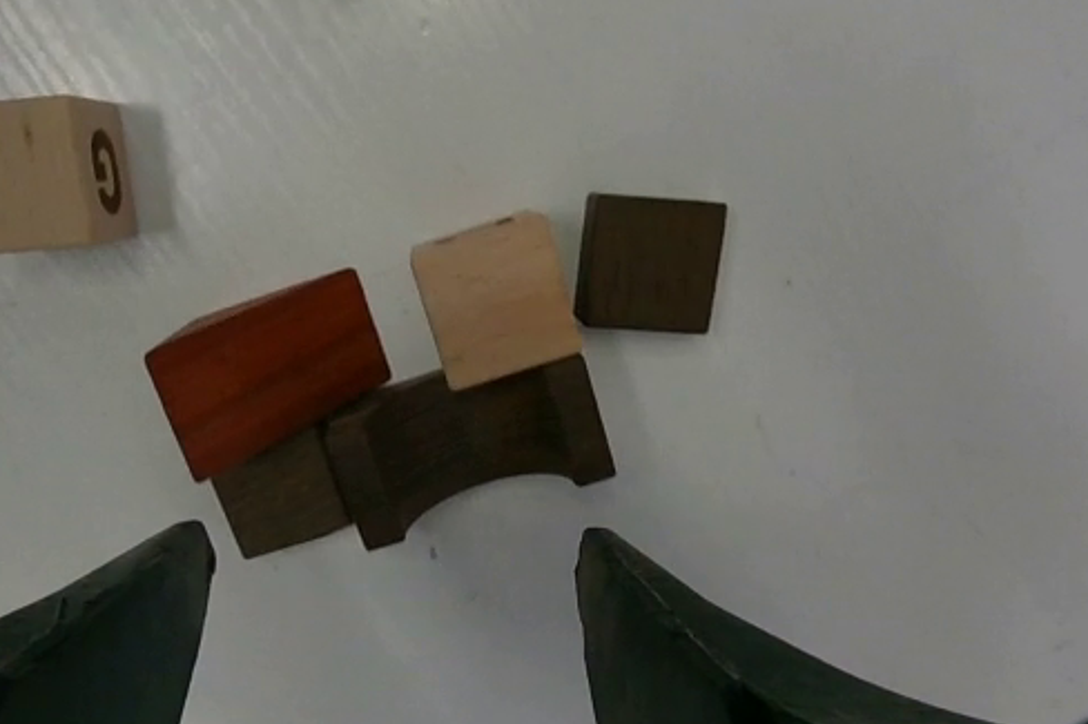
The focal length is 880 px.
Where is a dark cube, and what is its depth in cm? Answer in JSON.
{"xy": [652, 261], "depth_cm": 19.6}
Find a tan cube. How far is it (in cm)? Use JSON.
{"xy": [32, 174], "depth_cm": 17.6}
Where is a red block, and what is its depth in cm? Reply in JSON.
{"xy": [266, 368], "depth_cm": 19.5}
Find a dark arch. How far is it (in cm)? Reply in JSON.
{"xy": [471, 446], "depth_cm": 21.2}
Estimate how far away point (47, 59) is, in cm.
19.7
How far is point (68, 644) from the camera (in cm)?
9.3
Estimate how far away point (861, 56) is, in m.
0.195
